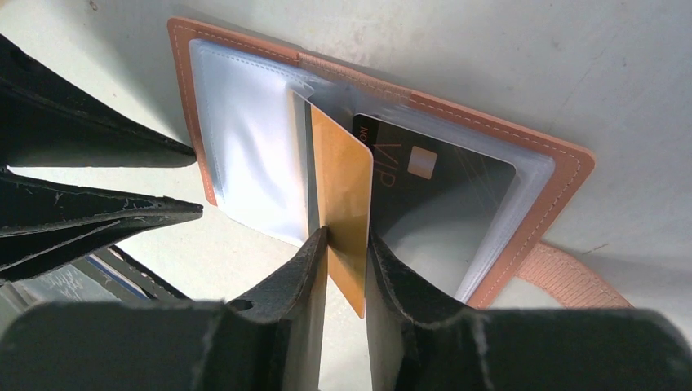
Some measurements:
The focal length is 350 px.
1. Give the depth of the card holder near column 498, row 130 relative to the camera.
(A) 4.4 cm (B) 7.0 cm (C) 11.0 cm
(C)
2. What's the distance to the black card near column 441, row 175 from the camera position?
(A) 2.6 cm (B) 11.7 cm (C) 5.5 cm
(B)
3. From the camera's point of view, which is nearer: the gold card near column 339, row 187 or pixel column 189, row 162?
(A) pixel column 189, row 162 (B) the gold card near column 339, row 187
(B)
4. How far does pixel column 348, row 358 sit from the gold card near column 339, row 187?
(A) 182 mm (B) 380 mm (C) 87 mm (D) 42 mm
(A)
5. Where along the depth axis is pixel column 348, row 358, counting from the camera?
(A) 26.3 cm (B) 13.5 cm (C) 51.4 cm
(A)
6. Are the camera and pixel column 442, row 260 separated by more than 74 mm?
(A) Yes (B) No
(A)
